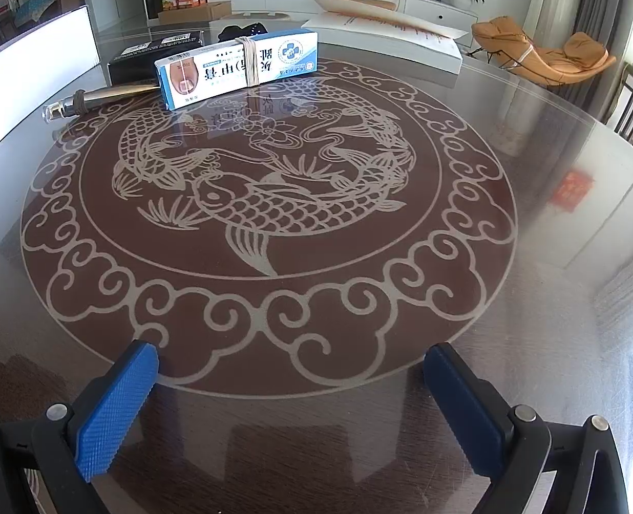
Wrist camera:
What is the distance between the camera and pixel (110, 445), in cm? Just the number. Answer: 6.2
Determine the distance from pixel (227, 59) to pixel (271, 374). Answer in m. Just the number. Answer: 0.231
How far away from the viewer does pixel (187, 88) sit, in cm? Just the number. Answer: 20.9
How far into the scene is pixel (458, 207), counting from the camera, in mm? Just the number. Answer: 170
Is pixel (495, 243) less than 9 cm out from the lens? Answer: no
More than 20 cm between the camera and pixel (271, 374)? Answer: no
